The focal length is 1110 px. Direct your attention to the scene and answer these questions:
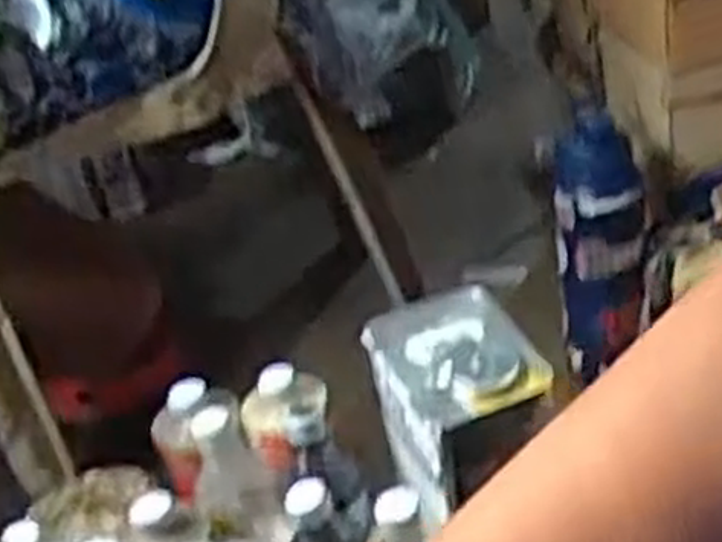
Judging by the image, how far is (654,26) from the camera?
3.731 ft

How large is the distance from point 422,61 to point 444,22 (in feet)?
0.254

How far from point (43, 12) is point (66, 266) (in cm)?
28.7

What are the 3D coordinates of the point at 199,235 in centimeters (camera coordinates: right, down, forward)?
(-20.2, -4.3, 158.7)

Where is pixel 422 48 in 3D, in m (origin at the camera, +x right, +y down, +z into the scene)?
(0.097, -0.324, 1.692)

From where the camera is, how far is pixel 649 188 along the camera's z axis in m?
1.054

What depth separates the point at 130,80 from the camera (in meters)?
0.966

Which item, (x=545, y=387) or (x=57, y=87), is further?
(x=57, y=87)

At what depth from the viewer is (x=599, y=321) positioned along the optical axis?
1142 millimetres

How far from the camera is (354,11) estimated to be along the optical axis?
161.9 cm

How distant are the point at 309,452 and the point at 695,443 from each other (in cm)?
65.9

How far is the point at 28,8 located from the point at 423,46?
878 millimetres

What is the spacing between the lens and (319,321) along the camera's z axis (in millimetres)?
1416

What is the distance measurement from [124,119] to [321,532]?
0.379 meters

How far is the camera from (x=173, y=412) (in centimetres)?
103.3

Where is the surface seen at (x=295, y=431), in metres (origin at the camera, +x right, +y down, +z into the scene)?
(-0.048, 0.128, 0.914)

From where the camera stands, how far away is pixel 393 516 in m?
0.826

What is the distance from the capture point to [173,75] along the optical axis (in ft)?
3.243

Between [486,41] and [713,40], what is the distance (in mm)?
742
